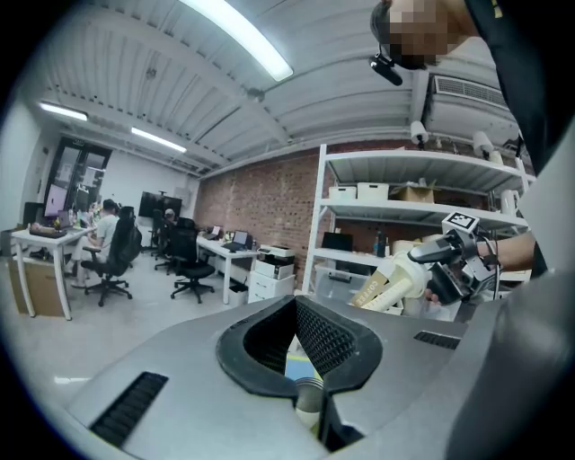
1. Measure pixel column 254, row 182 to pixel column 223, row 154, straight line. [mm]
About 1497 millimeters, straight-line.
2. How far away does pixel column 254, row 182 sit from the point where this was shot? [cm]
255.6 centimeters.
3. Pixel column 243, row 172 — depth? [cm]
281.0 centimeters or so.
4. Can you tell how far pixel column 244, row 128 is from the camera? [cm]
208.4 centimeters from the camera.
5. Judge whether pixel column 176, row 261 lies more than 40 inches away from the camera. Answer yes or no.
Yes
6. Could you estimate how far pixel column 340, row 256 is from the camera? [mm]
Approximately 999 millimeters.
